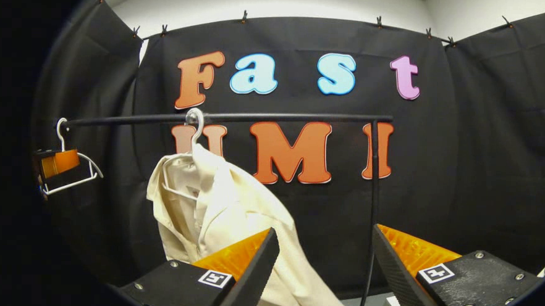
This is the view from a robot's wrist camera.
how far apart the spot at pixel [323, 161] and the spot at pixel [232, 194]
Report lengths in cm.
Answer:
72.8 cm
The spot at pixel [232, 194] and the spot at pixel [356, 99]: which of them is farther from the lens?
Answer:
the spot at pixel [356, 99]
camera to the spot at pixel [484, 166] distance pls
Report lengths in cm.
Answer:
66.8 cm
